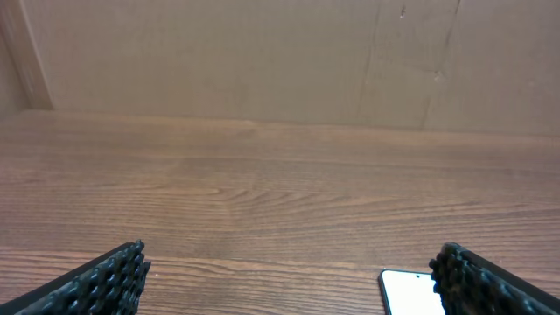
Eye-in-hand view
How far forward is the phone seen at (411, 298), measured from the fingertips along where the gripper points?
Estimated 112 mm.
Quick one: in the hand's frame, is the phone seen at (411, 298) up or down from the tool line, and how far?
Move the gripper 166 mm down.
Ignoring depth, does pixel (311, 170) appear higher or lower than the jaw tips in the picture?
In the picture, pixel (311, 170) appears higher than the jaw tips.
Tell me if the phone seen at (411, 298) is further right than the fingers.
Yes
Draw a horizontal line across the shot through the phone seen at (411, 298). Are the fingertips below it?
No.
